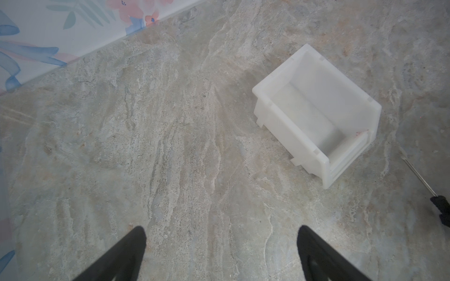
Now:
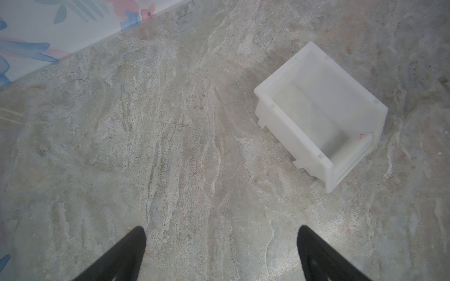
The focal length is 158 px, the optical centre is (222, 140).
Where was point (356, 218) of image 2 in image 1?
[353, 215]
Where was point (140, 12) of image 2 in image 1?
[144, 18]
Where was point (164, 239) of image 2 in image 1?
[165, 234]
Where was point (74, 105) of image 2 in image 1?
[80, 105]
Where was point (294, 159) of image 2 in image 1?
[292, 156]
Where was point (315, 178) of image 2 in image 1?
[313, 176]
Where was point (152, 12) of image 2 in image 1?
[156, 18]
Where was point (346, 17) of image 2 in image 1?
[341, 21]
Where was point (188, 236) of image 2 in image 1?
[188, 232]
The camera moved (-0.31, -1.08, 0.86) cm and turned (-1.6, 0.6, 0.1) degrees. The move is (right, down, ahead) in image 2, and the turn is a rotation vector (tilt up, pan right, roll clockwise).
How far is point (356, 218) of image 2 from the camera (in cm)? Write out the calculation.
In image 1: (353, 215)
Lens distortion: small, but non-square pixels can throw off triangulation
Depth: about 24.9 cm
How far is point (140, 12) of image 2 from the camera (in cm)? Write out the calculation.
In image 1: (144, 18)
Lens distortion: small, but non-square pixels can throw off triangulation
Depth: about 35.1 cm
